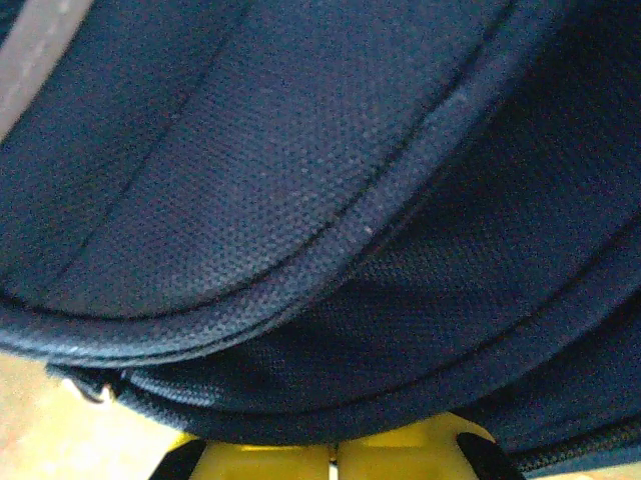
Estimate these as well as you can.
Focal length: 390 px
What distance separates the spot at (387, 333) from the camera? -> About 6.8 cm
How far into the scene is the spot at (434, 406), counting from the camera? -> About 6.3 cm
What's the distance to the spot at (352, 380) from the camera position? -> About 6.6 cm
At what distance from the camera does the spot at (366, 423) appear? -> About 6.3 cm
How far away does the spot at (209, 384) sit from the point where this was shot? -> About 7.0 cm
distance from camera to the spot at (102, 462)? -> About 17.4 cm
